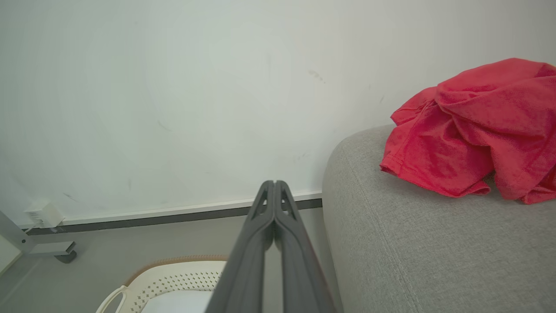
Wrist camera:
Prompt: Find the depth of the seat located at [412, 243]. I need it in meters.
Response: 0.218 m

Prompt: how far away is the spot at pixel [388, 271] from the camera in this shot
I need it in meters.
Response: 0.218 m

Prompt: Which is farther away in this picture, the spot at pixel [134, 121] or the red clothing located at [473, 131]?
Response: the spot at pixel [134, 121]

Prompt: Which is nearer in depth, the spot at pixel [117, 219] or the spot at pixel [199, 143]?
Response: the spot at pixel [199, 143]

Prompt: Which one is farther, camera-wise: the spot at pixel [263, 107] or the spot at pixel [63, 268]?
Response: the spot at pixel [63, 268]

